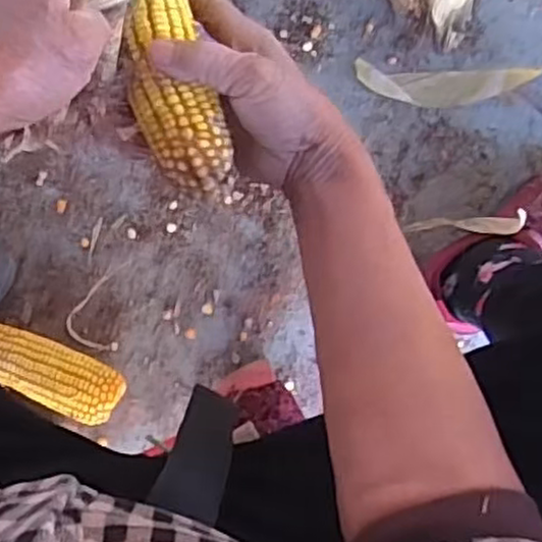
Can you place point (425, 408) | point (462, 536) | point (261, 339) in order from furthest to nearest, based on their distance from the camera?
1. point (261, 339)
2. point (425, 408)
3. point (462, 536)

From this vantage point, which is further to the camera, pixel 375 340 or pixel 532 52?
pixel 532 52

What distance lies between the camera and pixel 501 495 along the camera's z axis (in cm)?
31.7

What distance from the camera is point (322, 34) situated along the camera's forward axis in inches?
29.17

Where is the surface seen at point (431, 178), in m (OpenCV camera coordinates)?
(0.160, -0.093, 0.743)

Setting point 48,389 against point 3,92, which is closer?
point 3,92

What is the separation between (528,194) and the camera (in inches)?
27.04

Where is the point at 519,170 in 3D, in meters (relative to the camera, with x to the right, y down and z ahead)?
(0.249, -0.101, 0.749)

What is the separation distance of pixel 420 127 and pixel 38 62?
489mm

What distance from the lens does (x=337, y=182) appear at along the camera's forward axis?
395 millimetres

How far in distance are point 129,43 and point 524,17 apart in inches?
19.64

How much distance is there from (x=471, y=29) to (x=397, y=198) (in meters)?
0.187

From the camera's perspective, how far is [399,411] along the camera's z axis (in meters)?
0.341

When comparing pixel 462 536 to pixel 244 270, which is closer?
pixel 462 536

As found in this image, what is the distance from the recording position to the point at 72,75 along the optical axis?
13.69 inches

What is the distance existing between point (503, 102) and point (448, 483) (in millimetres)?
523

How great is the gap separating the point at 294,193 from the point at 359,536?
17.9cm

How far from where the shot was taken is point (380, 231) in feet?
1.239

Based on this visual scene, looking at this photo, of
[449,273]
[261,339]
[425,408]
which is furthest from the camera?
[261,339]

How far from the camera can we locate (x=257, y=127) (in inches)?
15.60

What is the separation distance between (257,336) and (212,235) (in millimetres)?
109

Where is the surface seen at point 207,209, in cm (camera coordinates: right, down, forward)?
(-6.4, -6.2, 74.3)

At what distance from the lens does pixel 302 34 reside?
2.433ft
